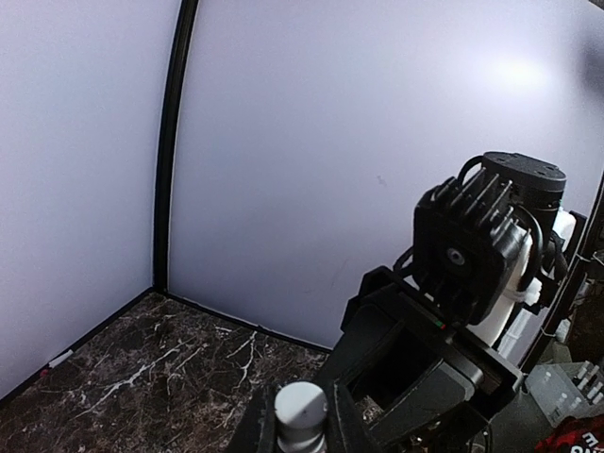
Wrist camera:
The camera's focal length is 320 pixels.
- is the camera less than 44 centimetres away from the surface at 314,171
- No.
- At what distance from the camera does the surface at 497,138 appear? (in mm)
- 540 millimetres.
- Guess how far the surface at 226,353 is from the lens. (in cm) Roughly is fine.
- 64 centimetres.
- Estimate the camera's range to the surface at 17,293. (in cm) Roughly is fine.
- 41 centimetres.
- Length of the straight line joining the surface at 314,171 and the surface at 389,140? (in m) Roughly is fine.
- 0.17 metres.
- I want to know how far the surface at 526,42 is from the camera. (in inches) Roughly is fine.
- 18 inches.
